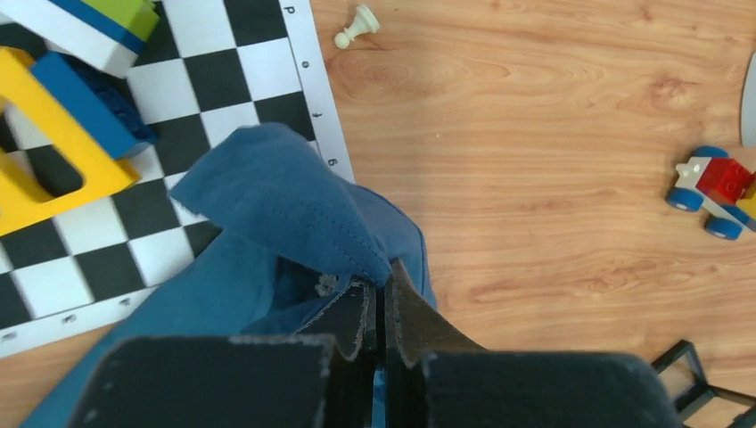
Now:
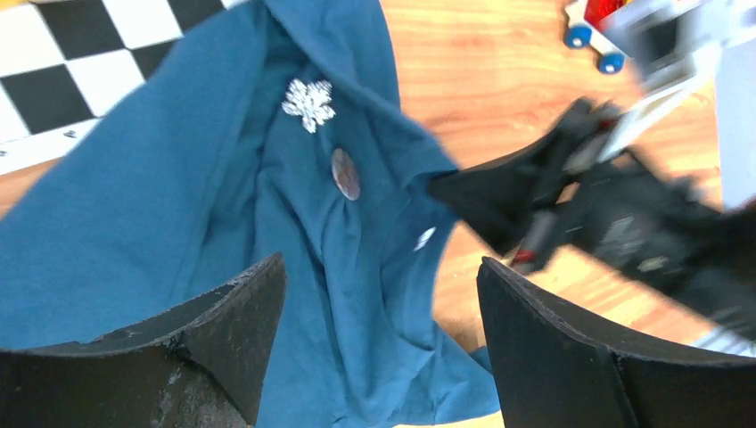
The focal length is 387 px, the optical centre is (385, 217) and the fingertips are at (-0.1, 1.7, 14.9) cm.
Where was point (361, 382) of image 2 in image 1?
out of view
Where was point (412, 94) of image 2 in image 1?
[460, 262]
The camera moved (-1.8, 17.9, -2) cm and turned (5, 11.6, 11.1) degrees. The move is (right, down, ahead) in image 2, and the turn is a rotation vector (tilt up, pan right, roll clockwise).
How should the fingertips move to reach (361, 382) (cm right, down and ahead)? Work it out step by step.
Same point in image 1: out of view, so can't triangulate
Depth by eye ≈ 30.4 cm
Right of the camera = (x − centre x) × depth ÷ focal length = (361 − 385) × 30.4 ÷ 387 = -1.9 cm
Down from the camera = (y − centre y) × depth ÷ focal length = (382 − 217) × 30.4 ÷ 387 = 13.0 cm
Offset = (right, down, depth) − fingertips = (-1.9, 13.0, 30.4) − (-0.1, 1.7, 14.9) = (-1.8, 11.3, 15.5) cm
Between the fingers? no
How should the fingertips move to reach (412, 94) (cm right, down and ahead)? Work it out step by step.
Same point in image 1: (460, 262)
Lens distortion: small
Without the rotation = (460, 262) rotated by (-5, -11.6, -11.1) degrees = (392, 288)
Disparity in y = 288 − 94 = 194 px
Pixels from centre = 288 − 217 = 71 px
Depth = (focal length × move down − pixels from centre × move ahead) ÷ disparity = (387 × 17.9 − 71 × (-2)) ÷ 194 = (6927.3 − (-142)) ÷ 194 = 7069.3 ÷ 194 = 36.4 cm
Right of the camera = (x − centre x) × depth ÷ focal length = (412 − 385) × 36.4 ÷ 387 = 2.5 cm
Down from the camera = (y − centre y) × depth ÷ focal length = (94 − 217) × 36.4 ÷ 387 = -11.6 cm
Offset = (right, down, depth) − fingertips = (2.5, -11.6, 36.4) − (-0.1, 1.7, 14.9) = (2.6, -13.3, 21.5) cm
Between the fingers? no
